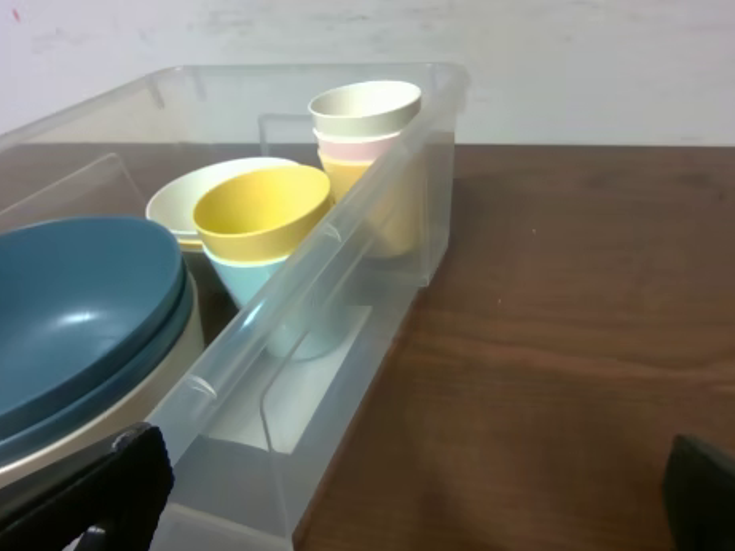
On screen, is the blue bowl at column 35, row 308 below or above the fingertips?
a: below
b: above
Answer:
b
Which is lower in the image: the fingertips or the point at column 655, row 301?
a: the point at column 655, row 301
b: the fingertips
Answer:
b
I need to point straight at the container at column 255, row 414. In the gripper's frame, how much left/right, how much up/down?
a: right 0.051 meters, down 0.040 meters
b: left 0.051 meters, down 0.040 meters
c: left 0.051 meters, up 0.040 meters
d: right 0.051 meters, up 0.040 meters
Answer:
b
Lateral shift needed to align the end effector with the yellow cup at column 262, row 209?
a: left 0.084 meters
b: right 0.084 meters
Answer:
a
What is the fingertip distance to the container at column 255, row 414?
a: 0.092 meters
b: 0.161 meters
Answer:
a
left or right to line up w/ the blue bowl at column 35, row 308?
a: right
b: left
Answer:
b
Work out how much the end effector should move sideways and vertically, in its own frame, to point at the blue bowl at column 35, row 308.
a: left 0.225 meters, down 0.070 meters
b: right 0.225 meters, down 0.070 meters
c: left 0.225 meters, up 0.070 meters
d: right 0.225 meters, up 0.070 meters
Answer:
a
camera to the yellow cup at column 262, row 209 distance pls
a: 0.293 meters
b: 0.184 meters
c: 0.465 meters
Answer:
a
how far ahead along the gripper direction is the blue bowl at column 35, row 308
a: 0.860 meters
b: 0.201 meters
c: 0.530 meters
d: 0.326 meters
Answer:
b
